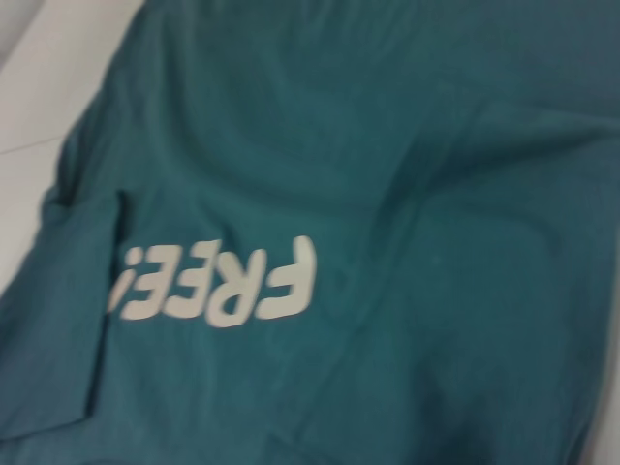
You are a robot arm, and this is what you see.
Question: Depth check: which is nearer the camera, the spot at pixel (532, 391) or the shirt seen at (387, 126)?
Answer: The nearer one is the spot at pixel (532, 391).

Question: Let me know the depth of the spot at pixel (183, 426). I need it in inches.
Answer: Somewhere near 12.0 in.

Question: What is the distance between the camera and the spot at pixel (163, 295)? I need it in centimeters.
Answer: I'd estimate 37.3 cm.

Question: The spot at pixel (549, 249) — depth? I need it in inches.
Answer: I'd say 9.6 in.

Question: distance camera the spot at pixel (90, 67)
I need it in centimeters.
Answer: Somewhere near 66.7 cm.

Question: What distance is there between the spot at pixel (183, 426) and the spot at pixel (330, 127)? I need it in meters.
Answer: Around 0.197 m, point to point.

